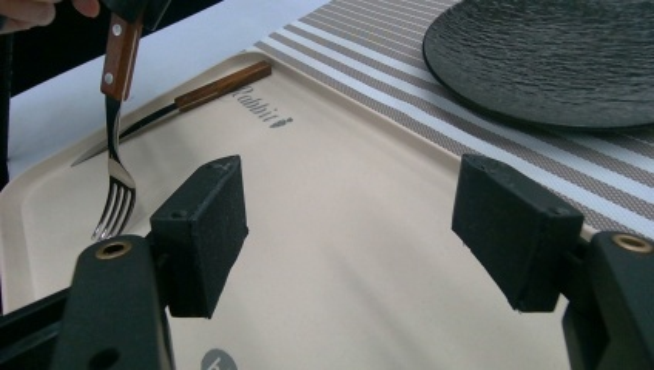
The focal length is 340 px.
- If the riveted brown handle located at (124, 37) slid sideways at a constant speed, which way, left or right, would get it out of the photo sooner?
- left
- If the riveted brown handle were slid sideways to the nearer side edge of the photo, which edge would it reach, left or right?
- left
